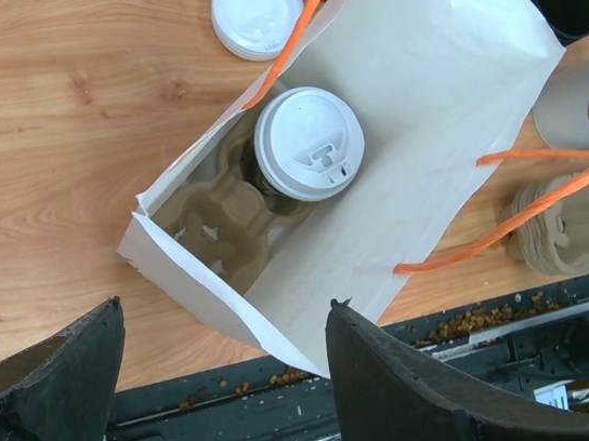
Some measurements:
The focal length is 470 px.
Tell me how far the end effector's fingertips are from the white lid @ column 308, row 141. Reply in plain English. approx 24.2 centimeters
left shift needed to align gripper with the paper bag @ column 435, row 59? No.
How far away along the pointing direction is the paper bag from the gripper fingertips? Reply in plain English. Approx. 19.4 centimeters.
